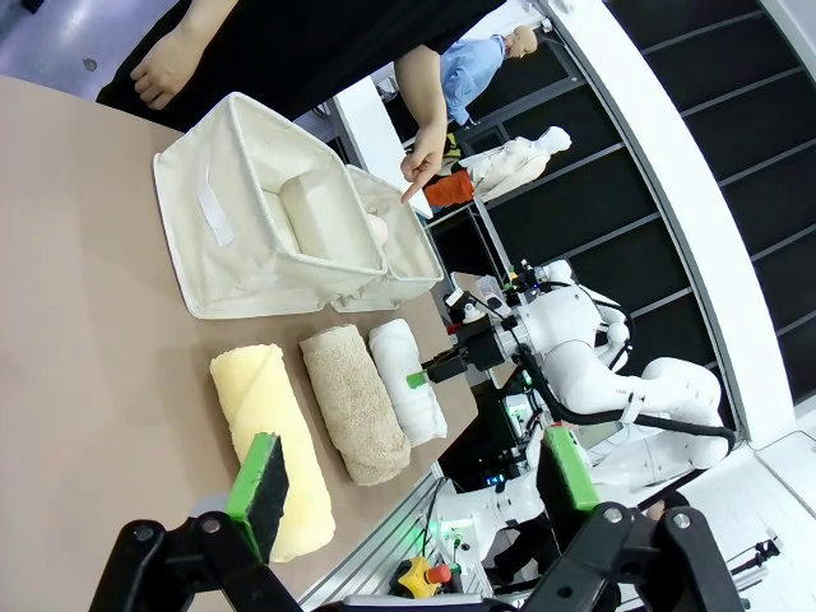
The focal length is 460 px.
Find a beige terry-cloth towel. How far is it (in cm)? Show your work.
Position in the image: (366, 434)
Edges: (322, 333), (387, 480)
Size in the image = √((387 − 322)² + (480 − 333)²) = 161 px
Actual size ≈ 20.4 cm
Depth = focal length × actual size ÷ size in the image = 460 × 20.4 ÷ 161 = 58.3 cm
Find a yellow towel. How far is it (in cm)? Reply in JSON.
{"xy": [256, 395], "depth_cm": 41.8}
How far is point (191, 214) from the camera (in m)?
0.454
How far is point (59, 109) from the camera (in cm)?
35.5
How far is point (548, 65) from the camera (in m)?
3.876
